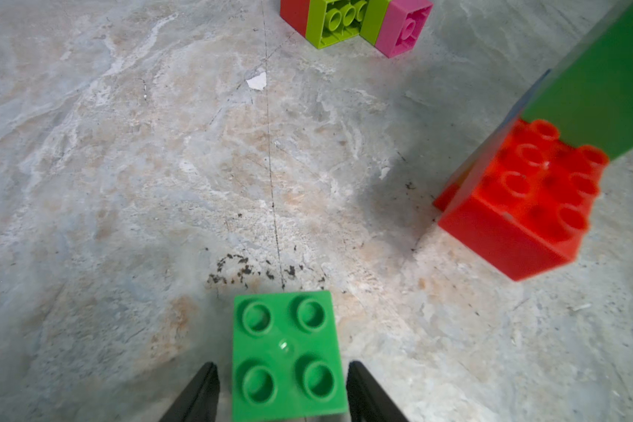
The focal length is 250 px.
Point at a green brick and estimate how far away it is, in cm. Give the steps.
Position in the image: (288, 377)
Edge pixels: (233, 359), (339, 353)
Size in pixels = sqrt((339 - 233)^2 + (359 - 353)^2) = 106 px
True size ≈ 3.2 cm
Distance from the camera = focal length * true size / size in pixels = 250 * 3.2 / 106 = 7.5 cm
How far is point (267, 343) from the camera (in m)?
0.075
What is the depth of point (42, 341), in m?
0.103
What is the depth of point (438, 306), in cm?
12.1
